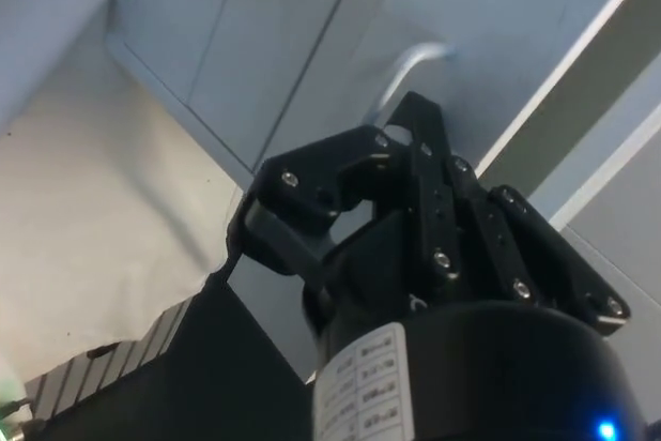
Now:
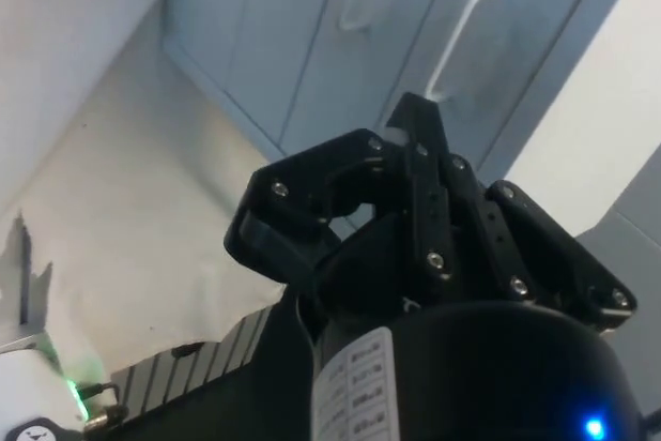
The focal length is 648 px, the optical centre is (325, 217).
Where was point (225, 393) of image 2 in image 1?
[140, 387]
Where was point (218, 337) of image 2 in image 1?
[139, 336]
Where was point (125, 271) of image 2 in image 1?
[45, 281]
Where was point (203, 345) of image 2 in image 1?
[120, 343]
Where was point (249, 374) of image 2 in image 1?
[165, 366]
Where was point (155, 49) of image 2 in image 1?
[98, 50]
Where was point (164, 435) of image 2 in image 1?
[76, 436]
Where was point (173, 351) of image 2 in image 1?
[89, 353]
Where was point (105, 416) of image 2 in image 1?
[21, 435]
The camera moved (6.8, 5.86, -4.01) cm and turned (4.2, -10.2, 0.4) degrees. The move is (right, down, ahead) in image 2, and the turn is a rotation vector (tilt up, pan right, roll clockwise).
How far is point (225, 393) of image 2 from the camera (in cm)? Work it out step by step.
Match in image 1: (140, 387)
Lens distortion: small
With the camera's turn undone = (140, 387) rotated by (-4.2, 10.2, -0.4) degrees = (259, 433)
Shift in y = 433 - 393 = 40 px
Pixels from centre = 433 - 217 = 216 px
Depth = (focal length * move down - pixels from centre * move ahead) / shift = (648 * 5.86 - 216 * (-4.01)) / 40 = (3797.28 - (-866.16)) / 40 = 4663.44 / 40 = 116.6 cm
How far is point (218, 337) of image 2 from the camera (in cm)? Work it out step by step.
Match in image 1: (139, 336)
Lens distortion: small
With the camera's turn undone = (139, 336) rotated by (-4.2, 10.2, -0.4) degrees = (258, 382)
Shift in y = 382 - 337 = 45 px
Pixels from centre = 382 - 217 = 165 px
Depth = (focal length * move down - pixels from centre * move ahead) / shift = (648 * 5.86 - 165 * (-4.01)) / 45 = (3797.28 - (-661.65)) / 45 = 4458.93 / 45 = 99.1 cm
